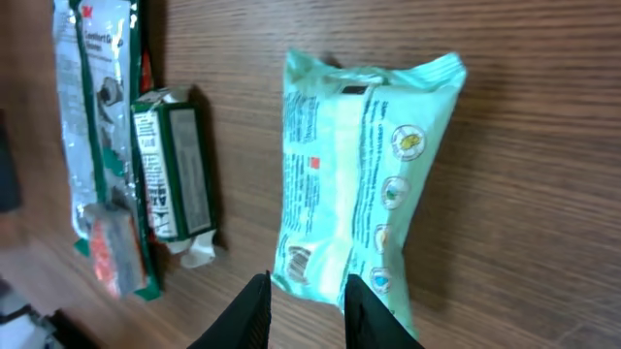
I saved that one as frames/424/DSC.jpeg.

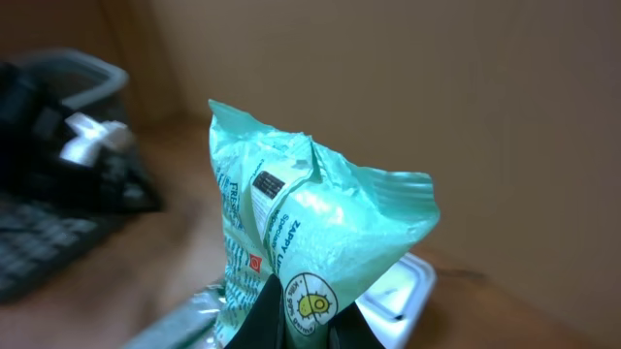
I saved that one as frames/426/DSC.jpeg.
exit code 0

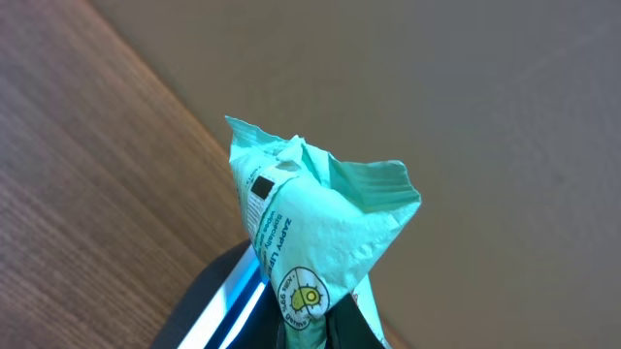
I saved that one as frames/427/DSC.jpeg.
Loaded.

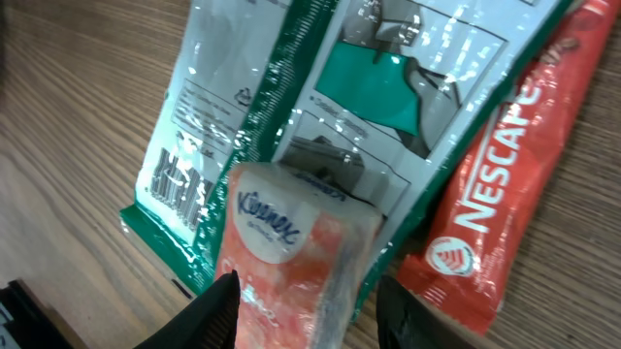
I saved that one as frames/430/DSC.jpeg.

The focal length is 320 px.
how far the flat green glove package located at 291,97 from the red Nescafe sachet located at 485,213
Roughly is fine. approx. 80 mm
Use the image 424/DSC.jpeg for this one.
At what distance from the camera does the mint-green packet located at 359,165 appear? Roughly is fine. approx. 125 mm
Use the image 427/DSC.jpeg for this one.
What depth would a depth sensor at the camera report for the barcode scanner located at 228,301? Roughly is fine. approx. 145 mm
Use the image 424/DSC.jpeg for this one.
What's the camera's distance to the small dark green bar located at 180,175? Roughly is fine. approx. 204 mm
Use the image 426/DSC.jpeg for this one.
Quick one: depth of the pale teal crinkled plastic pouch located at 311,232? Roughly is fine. approx. 78 mm
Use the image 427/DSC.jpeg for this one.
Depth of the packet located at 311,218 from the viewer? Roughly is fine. approx. 76 mm
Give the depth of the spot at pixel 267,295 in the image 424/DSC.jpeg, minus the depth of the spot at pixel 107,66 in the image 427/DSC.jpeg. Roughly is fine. -153 mm
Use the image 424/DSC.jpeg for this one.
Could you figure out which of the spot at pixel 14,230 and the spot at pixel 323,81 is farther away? the spot at pixel 14,230
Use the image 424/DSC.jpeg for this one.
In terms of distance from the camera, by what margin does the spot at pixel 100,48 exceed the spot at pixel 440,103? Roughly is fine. approx. 117 mm
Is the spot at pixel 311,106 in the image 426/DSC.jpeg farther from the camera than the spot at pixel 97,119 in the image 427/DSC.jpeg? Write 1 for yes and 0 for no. 1
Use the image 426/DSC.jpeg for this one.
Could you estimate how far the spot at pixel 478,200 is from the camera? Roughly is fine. approx. 449 mm
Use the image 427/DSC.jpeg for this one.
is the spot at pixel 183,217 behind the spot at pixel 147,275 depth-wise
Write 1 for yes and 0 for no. 1
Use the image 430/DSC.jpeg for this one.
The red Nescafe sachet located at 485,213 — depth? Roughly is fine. approx. 96 mm
